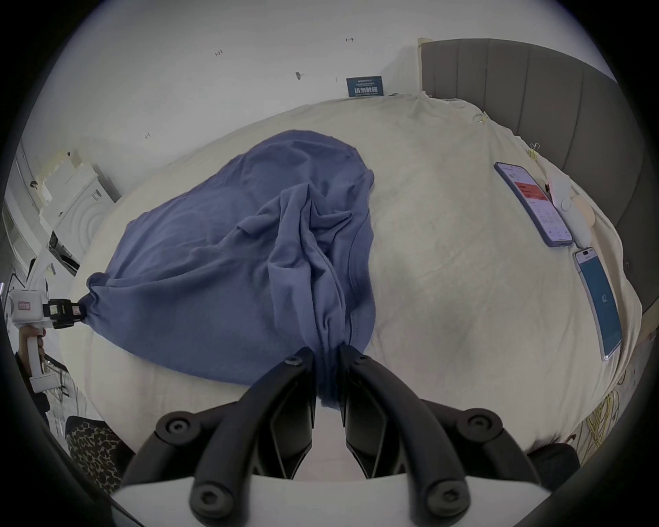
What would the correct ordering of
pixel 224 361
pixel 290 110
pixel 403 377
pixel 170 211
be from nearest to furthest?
pixel 403 377 → pixel 224 361 → pixel 170 211 → pixel 290 110

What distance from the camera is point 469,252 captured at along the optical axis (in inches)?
6.17

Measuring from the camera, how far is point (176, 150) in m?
0.808

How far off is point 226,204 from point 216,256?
0.105 m

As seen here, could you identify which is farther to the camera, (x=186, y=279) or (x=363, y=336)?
(x=186, y=279)

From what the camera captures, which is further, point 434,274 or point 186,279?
point 186,279

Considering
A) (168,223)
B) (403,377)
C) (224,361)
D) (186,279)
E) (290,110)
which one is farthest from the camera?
(290,110)

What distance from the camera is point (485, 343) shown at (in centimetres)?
11.3

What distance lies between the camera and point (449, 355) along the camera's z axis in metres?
0.117

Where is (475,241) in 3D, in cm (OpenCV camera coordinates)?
(14.6, -2.3, 16.1)

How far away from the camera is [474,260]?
15.2 cm

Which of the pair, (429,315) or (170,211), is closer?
(429,315)

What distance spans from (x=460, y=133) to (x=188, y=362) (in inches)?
22.22

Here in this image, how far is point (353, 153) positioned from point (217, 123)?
1012 millimetres

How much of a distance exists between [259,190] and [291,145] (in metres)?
0.080

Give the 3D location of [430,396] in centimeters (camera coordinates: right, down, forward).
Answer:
(7.1, 9.3, 10.5)

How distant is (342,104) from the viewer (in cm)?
59.5

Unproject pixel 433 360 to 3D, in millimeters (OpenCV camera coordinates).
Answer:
(76, 70, 119)

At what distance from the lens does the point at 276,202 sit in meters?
0.196

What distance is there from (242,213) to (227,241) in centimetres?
5.8

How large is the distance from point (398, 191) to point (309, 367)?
21.0 cm

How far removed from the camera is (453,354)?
11.7 centimetres

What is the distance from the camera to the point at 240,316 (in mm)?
159
